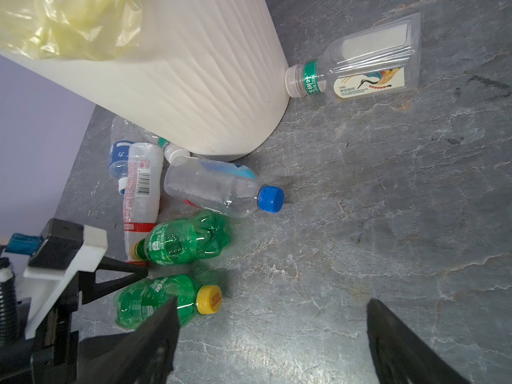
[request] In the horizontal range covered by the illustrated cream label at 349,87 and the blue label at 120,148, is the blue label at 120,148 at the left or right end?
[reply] left
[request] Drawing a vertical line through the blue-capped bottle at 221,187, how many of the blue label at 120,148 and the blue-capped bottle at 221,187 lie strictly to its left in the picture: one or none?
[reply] one
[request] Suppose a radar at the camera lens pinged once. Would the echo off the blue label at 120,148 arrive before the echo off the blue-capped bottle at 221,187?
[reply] no
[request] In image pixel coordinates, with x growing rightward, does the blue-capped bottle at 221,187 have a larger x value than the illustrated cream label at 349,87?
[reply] no
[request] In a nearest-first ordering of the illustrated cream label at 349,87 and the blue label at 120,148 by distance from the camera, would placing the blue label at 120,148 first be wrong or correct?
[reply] wrong
